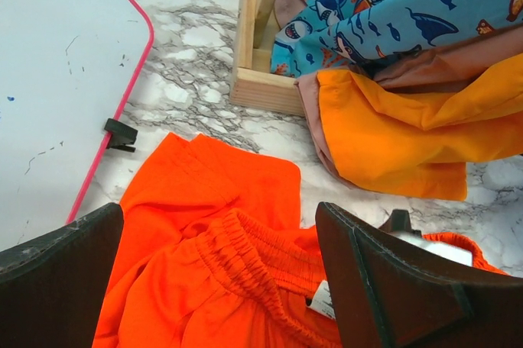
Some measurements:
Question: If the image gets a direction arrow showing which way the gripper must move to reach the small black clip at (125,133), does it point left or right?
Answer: Left.

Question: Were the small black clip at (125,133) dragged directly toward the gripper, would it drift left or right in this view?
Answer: Right.

